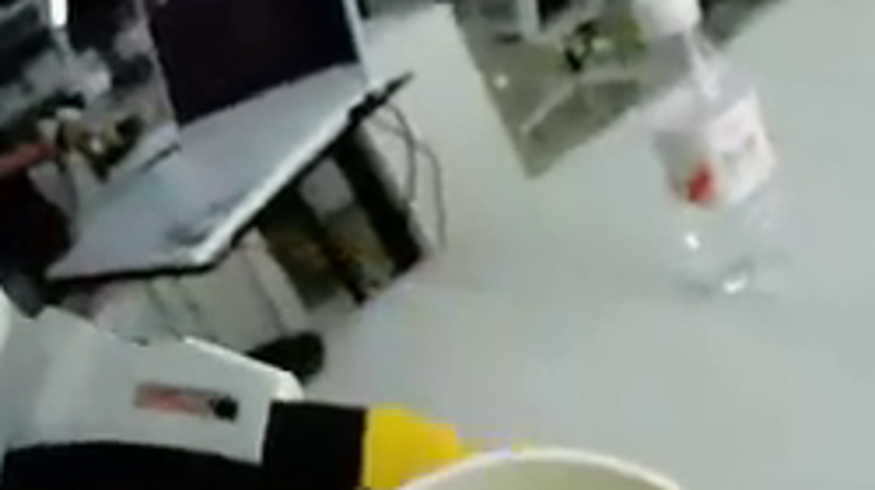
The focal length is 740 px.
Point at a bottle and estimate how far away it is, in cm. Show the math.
Position in the image: (708, 131)
Edge pixels: (656, 147), (766, 122)
Size in the image = sqrt((766 - 656)^2 + (147 - 122)^2) = 113 px
Real size: about 6.0 cm
Distance = focal length * real size / size in the image = 740 * 6.0 / 113 = 39.3 cm
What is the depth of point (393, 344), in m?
0.52
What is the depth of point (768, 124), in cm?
58.3
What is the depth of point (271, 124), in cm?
62.0
